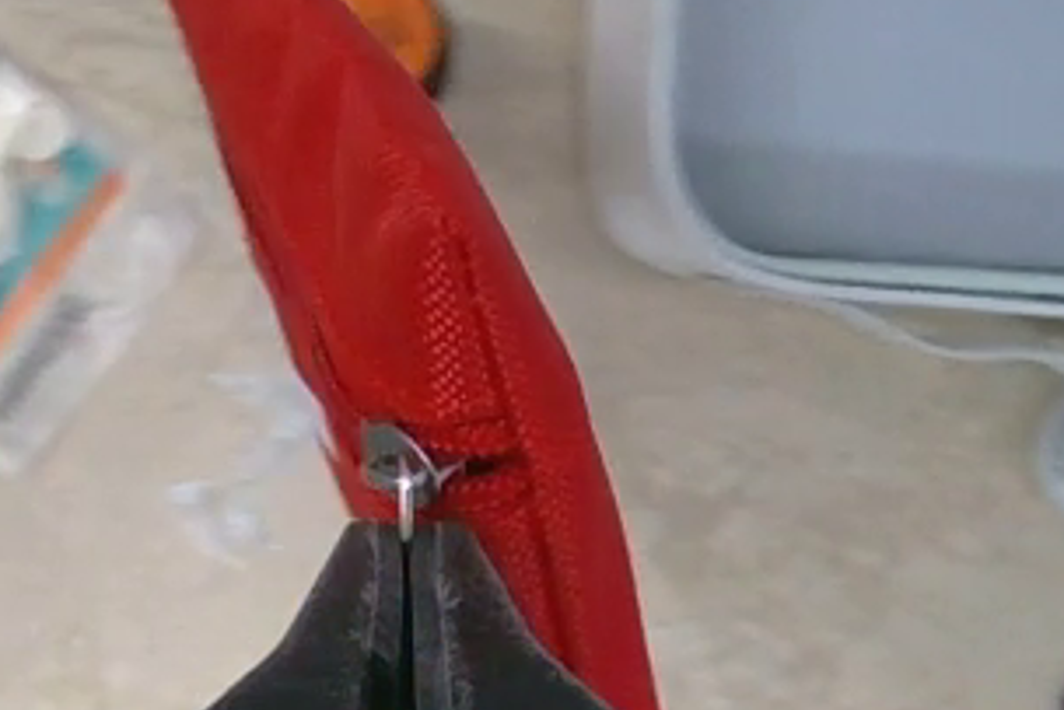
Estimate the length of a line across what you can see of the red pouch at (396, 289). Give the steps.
Real span ≈ 2.4 cm
Edges: (286, 331), (512, 246)
Apparent span = √((512 - 286)² + (331 - 246)²) = 241 px
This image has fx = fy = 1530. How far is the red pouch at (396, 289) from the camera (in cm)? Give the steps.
Distance from the camera = focal length × real span / apparent span = 1530 × 2.4 / 241 = 15.2 cm
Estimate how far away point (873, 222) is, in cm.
45.7
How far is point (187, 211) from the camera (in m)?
0.444
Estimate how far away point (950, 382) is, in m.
0.472
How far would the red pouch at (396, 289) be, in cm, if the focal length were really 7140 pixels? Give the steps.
Distance from the camera = focal length × real span / apparent span = 7140 × 2.4 / 241 = 71.1 cm
